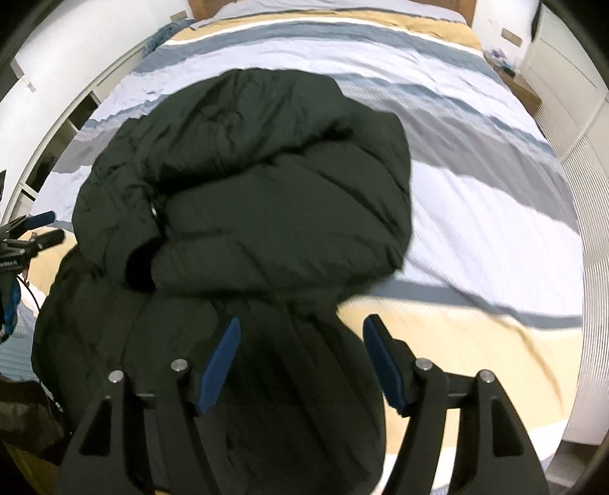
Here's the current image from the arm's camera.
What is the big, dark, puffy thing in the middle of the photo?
It looks like a dark padded jacket or a similar garment.
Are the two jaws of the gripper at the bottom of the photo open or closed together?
Open, spread apart
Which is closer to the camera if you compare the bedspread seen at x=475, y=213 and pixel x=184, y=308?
pixel x=184, y=308
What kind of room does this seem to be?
A bedroom
